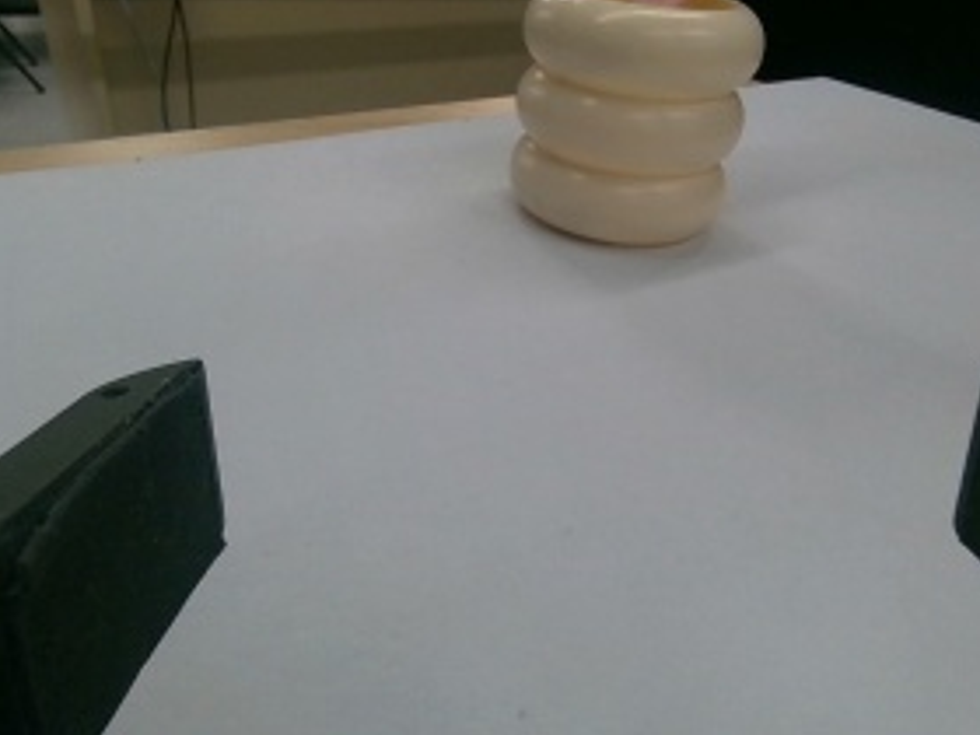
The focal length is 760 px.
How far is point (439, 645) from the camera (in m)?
0.166
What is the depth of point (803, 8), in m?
0.914
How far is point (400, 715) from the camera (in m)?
0.152
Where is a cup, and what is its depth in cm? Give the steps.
Position in the image: (638, 113)
Edges: (515, 103), (742, 116)
Size in pixels = sqrt((742 - 515)**2 + (116 - 103)**2) = 227 px
Real size ~ 9.9 cm
Depth = focal length * real size / size in pixels = 760 * 9.9 / 227 = 33.1 cm
